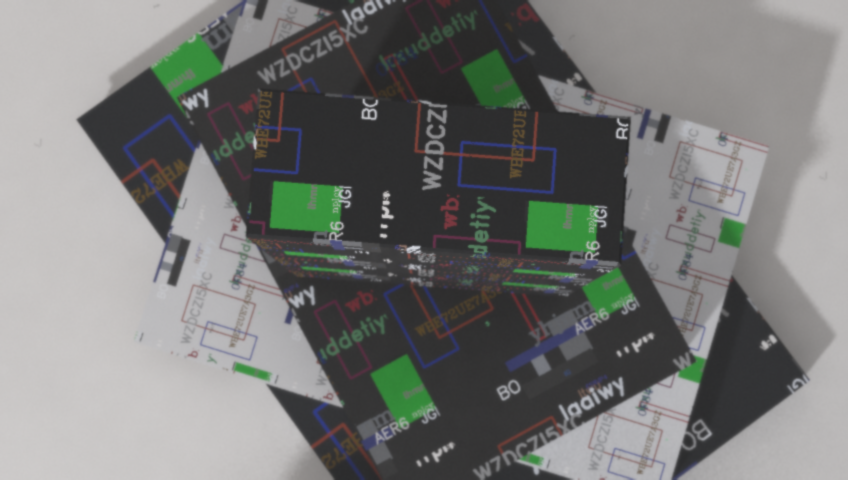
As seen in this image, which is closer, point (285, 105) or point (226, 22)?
point (285, 105)

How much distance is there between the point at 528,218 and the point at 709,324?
21.2cm

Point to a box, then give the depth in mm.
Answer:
(437, 192), 417 mm

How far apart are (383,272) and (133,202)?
6.61 inches

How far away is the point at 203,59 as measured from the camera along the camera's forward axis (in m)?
0.641

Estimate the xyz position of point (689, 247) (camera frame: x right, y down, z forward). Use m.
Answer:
(0.098, 0.003, 0.612)

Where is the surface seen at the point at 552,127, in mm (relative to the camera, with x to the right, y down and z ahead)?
(33, -28, 418)

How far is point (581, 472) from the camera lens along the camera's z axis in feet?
1.985

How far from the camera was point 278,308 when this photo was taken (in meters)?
0.610

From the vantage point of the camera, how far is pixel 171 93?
2.100 feet

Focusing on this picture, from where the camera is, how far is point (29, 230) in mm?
651

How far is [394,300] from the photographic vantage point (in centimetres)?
58.3

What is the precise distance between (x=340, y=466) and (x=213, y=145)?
13.4cm

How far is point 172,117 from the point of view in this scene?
0.639 metres

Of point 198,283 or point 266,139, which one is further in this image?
point 198,283

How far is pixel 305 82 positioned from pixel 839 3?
0.730 ft

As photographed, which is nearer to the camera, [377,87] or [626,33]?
[377,87]

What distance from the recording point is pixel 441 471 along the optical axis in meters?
0.578
